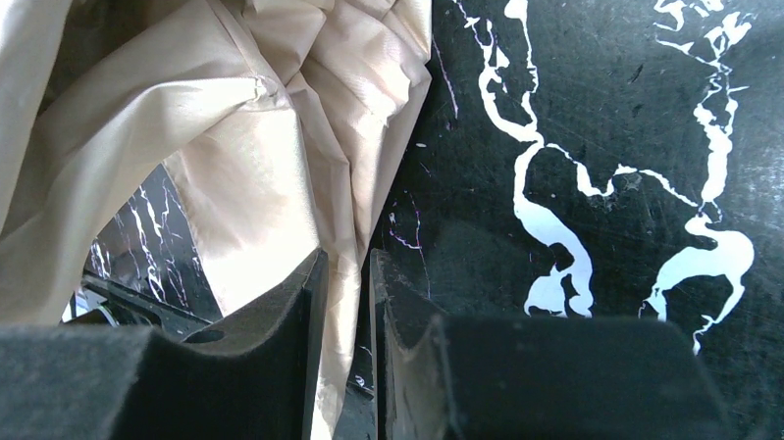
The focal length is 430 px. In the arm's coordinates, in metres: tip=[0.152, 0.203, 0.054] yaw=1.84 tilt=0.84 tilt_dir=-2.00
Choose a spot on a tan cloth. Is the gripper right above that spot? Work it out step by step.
Tan cloth: pixel (236, 74)
Spot straight below the gripper: (413, 222)
Error right in the image ≈ -0.020 m
Error up in the image ≈ 0.062 m
Image right, in the arm's axes = (cos(yaw), sin(yaw)) = (cos(1.84), sin(1.84)) = (-0.266, 0.964)
Image up, in the arm's axes = (-sin(yaw), cos(yaw)) = (-0.964, -0.266)
Move = error right * image right + error up * image up = -0.020 * (-0.266, 0.964) + 0.062 * (-0.964, -0.266) = (-0.054, -0.036) m
New position = tip + move = (0.152, 0.203) + (-0.054, -0.036) = (0.098, 0.167) m
Length of the move = sqrt((-0.054)^2 + (-0.036)^2) = 0.065 m
Lined up (within 0.02 m)? 0.065 >= 0.02, so no
